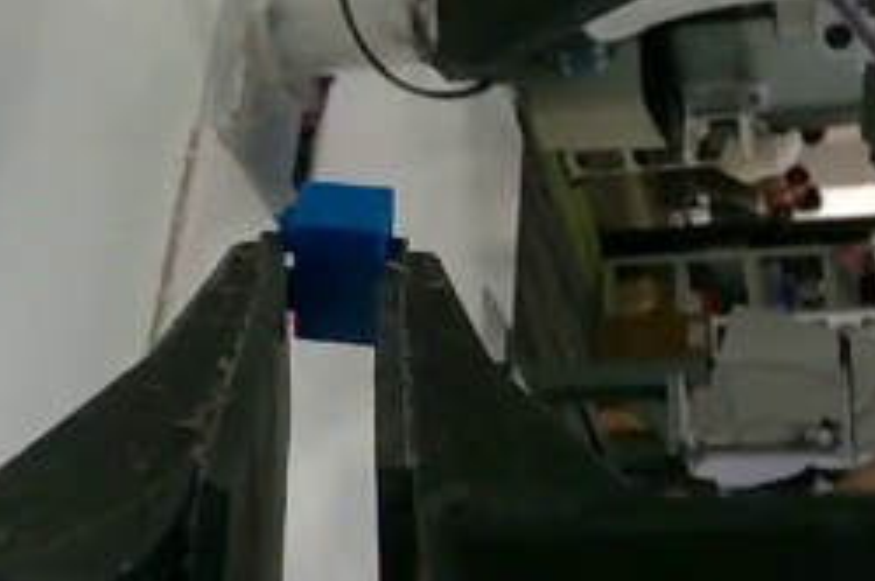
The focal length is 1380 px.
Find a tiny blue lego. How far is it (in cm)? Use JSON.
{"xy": [341, 257], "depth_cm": 14.0}
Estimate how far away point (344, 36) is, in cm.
68.0
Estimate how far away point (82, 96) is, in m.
0.51
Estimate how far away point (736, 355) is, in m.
3.44
